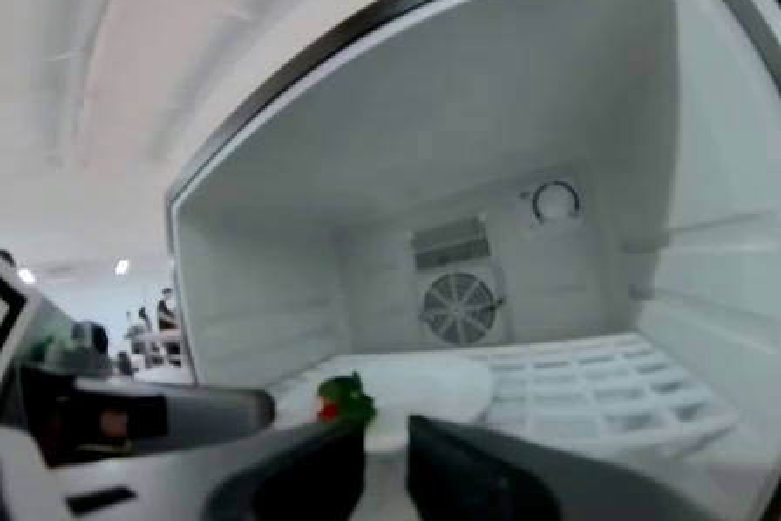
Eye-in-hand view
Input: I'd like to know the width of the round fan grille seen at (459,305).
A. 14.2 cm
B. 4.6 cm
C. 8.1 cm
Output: C
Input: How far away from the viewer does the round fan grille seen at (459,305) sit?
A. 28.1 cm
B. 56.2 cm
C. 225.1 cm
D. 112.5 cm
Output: A
